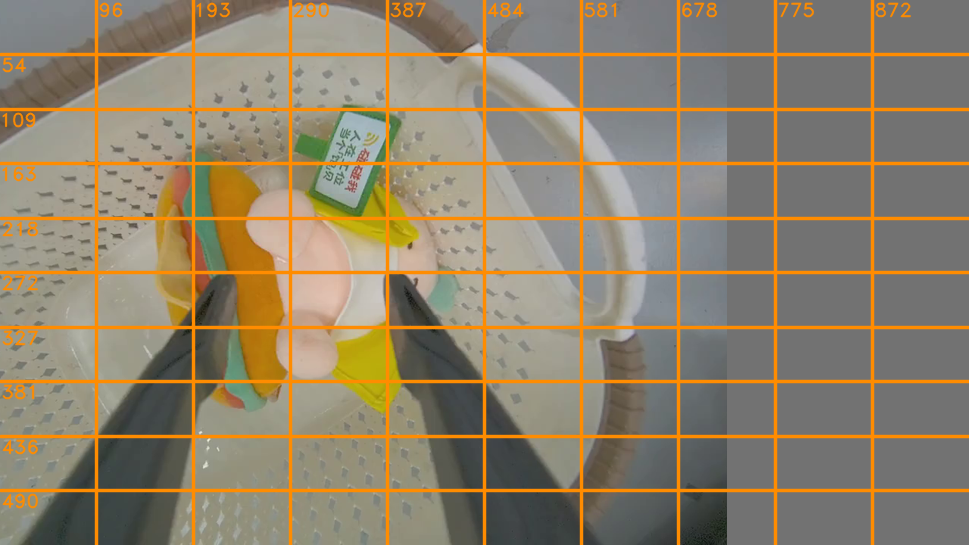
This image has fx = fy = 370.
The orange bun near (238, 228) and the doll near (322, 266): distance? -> 5 centimeters
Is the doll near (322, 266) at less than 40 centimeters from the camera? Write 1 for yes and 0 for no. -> 1
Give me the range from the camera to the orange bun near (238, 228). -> 18 centimeters
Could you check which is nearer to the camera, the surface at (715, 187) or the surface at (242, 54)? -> The surface at (242, 54)
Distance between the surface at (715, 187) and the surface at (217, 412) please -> 45 centimeters
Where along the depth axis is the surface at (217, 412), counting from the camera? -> 26 centimeters
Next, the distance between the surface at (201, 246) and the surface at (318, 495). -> 16 centimeters
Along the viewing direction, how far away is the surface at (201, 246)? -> 17 centimeters
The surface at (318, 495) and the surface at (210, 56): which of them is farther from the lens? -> The surface at (318, 495)
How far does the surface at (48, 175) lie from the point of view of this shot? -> 14 centimeters
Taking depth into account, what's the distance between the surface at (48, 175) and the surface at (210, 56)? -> 9 centimeters
